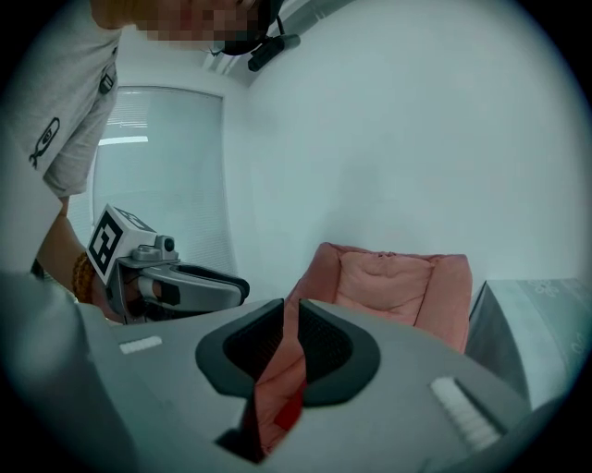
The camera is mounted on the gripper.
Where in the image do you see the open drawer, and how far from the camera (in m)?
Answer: open drawer not visible
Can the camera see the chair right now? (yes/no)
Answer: yes
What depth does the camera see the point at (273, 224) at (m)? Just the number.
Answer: 1.084
